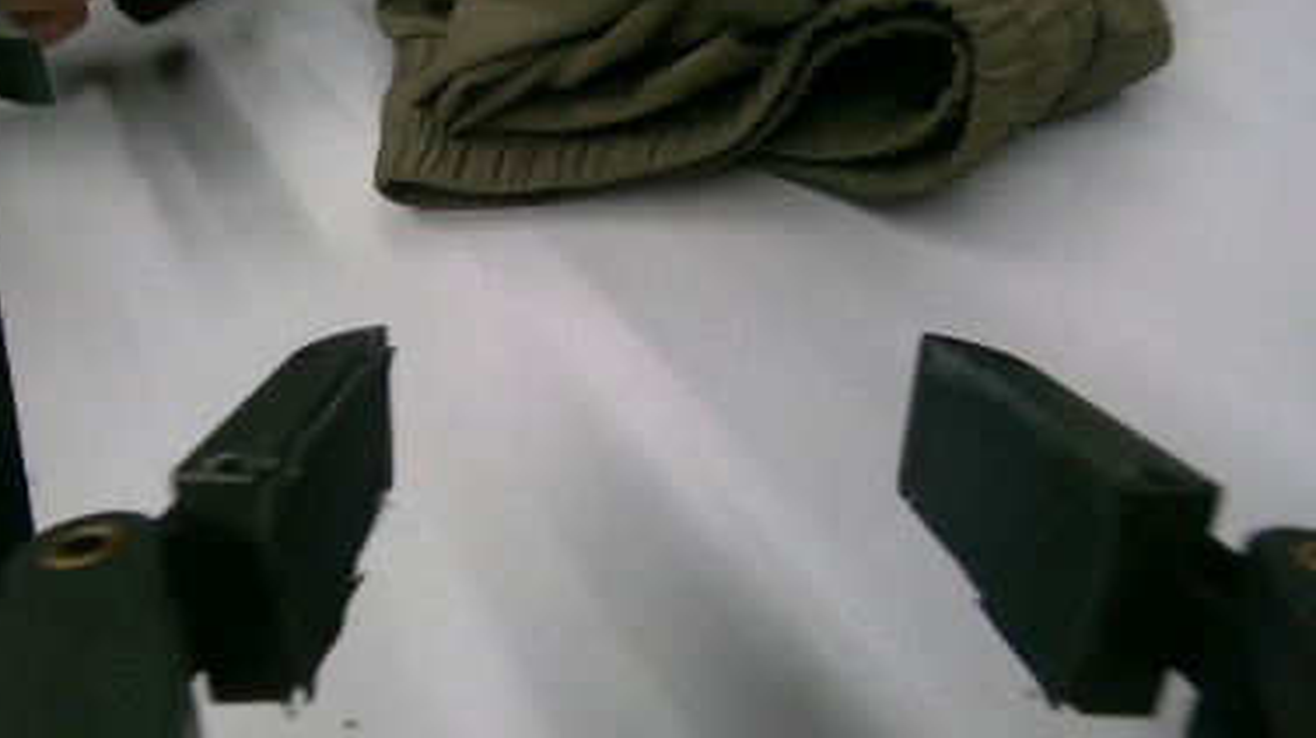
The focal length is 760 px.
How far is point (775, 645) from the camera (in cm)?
13.1
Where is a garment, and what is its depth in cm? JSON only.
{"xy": [761, 40], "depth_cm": 15.6}
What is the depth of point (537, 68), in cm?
17.6
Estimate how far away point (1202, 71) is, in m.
0.180
